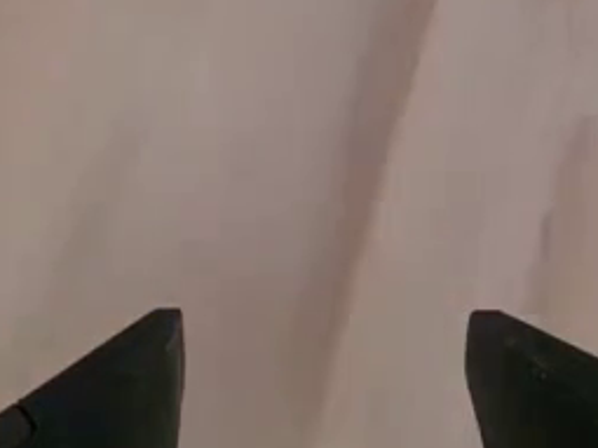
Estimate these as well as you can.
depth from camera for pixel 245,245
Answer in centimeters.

19.6 cm.

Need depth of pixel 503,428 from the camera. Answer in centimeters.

About 9.6 cm from the camera.

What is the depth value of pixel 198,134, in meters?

Maybe 0.197 m.

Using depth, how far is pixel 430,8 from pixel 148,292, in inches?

Around 4.3 in.

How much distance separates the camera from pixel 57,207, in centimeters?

That's 18.9 cm.

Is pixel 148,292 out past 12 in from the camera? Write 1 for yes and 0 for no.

0

